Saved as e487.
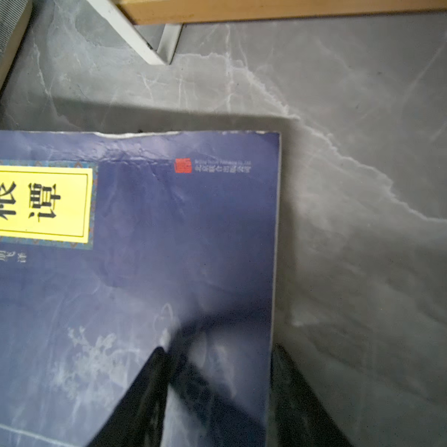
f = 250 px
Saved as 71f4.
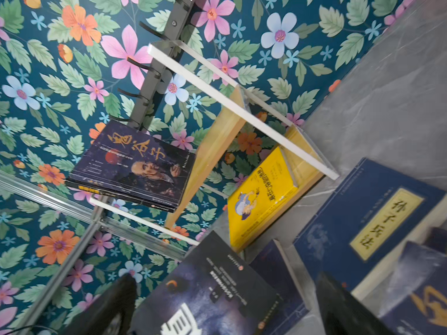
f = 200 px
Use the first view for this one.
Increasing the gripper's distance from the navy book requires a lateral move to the right.
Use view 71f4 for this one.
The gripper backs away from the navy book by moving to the left.
